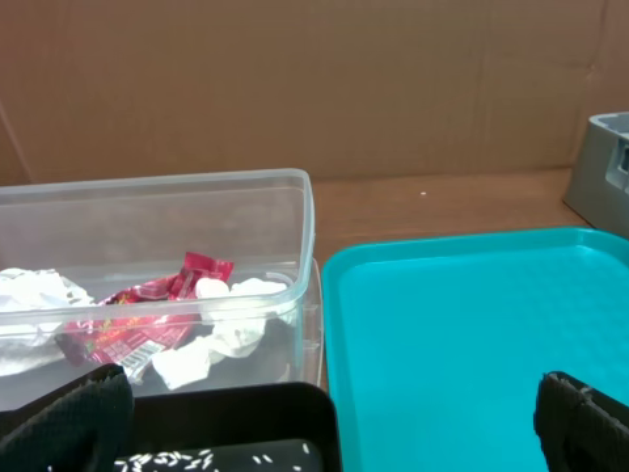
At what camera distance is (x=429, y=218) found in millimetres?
504

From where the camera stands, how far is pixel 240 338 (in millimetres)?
296

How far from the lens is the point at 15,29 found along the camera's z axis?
1.746 feet

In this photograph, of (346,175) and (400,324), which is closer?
(400,324)

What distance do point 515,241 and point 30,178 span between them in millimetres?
655

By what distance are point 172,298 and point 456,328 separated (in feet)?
0.786

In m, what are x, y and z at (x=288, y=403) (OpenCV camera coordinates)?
(-0.015, 0.098, 0.250)

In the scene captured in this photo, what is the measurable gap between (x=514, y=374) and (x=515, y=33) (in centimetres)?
42.3

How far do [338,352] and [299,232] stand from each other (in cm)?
13.1

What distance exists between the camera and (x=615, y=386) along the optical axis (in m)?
0.276

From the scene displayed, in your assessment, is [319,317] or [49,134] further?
[49,134]

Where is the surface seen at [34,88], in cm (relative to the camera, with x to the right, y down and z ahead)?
(-36.3, -19.2, 56.7)

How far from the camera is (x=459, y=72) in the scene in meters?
0.536

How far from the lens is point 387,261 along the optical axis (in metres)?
0.424

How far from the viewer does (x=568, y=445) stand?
0.267 ft

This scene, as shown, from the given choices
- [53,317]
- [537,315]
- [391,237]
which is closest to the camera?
[53,317]

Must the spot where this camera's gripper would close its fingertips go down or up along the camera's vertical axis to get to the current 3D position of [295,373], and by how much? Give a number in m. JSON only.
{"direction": "down", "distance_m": 0.061}

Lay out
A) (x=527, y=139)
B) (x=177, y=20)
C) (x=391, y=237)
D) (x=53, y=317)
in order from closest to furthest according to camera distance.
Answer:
(x=53, y=317)
(x=391, y=237)
(x=177, y=20)
(x=527, y=139)

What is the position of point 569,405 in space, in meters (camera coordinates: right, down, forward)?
(0.050, 0.034, 0.081)

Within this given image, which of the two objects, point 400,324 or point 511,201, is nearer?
point 400,324

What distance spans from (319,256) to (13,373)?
0.270m

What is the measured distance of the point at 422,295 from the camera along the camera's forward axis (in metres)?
0.378

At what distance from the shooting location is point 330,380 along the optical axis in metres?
0.287

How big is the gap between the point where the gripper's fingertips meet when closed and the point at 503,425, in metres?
0.219

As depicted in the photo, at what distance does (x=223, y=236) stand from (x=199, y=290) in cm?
8.9

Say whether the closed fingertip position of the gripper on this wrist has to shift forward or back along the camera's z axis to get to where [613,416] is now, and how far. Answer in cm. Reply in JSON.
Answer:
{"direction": "back", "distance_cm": 2.6}

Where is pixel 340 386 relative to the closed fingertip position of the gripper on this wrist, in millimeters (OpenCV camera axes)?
(14, 68, 193)
